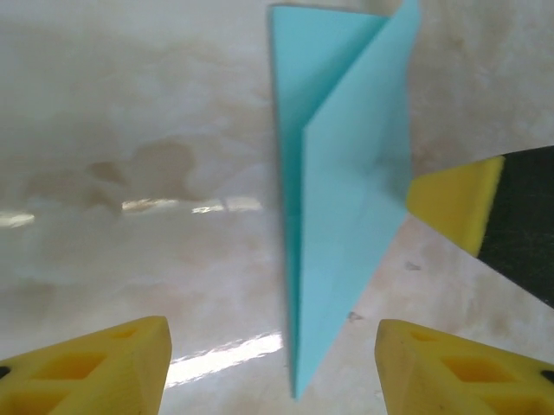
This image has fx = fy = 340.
> Checking: how far is the point at <192, 124> from my camera right now? No need to be exact.
Estimated at 0.14 m.
> How far into the scene is the point at <162, 137>, counting from the camera? No need to be exact.
Approximately 0.14 m.
> Tell which is farther away: the point at <188, 169> or the point at <447, 330>.
I think the point at <447, 330>.
> How far from the camera would you say the point at <345, 399> is? No need to be exact.
The depth is 0.19 m.
> For this image, determine the depth of the point at <475, 279>. No need to be exact.
That's 0.25 m.
> How far away does the point at <148, 94> sit from the point where this was shot? No need to be exact.
About 0.13 m.
